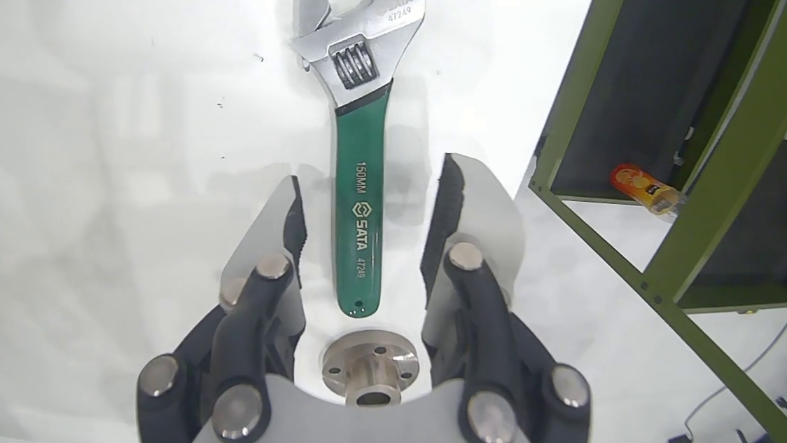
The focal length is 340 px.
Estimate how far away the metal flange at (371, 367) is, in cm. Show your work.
Physical size ≈ 5.4 cm
Edges: (322, 367), (419, 367)
Size in pixels = 419 - 322 = 97 px
Distance from the camera = focal length * physical size / size in pixels = 340 * 5.4 / 97 = 18.9 cm
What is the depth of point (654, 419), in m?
1.624
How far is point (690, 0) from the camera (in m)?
0.570
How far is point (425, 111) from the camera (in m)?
0.123
